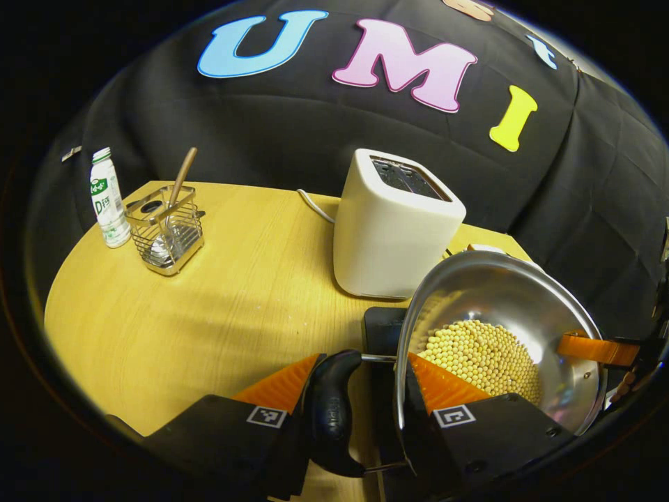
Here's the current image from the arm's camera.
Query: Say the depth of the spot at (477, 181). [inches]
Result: Approximately 24.0 inches
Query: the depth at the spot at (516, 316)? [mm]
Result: Approximately 193 millimeters
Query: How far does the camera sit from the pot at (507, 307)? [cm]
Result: Approximately 19.6 centimeters
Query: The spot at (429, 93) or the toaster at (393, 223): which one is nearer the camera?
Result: The toaster at (393, 223)
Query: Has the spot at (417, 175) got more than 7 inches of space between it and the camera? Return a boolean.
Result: True
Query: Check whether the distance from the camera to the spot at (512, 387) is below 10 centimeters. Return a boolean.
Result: False
